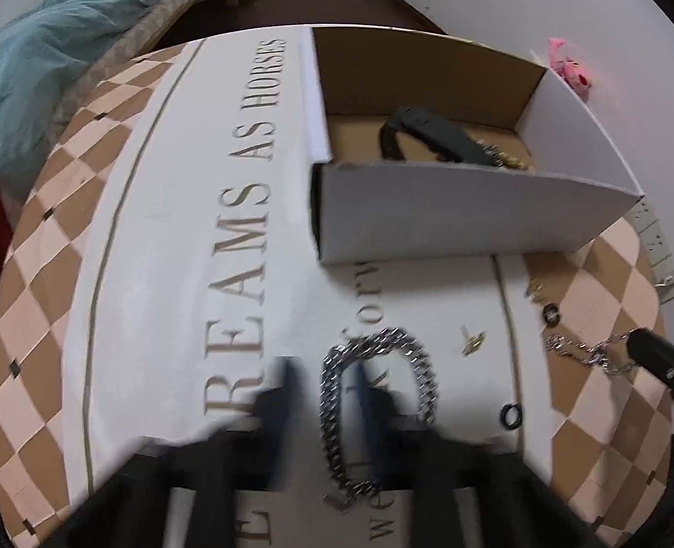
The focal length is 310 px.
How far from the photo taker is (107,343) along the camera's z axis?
0.124m

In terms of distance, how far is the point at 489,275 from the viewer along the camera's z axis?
15.2 centimetres

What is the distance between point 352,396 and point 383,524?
0.064 m

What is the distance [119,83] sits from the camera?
22.8cm

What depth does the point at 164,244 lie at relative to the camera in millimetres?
148

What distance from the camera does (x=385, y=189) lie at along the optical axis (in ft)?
0.315

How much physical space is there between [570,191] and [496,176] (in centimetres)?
4.6

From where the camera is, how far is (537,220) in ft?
0.402

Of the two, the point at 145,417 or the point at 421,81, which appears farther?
the point at 421,81

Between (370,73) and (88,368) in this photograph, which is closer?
(88,368)

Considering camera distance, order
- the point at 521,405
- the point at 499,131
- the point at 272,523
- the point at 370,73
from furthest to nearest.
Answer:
the point at 499,131
the point at 370,73
the point at 521,405
the point at 272,523

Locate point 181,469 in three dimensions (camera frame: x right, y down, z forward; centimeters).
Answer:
(-4.1, 5.3, 6.2)

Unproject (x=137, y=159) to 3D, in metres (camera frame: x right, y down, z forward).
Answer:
(-0.143, -0.085, 0.175)

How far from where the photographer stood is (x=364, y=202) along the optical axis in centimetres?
10.3

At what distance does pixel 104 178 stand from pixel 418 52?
0.759 ft

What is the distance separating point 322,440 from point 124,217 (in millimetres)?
170

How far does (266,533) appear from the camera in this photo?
0.313 feet
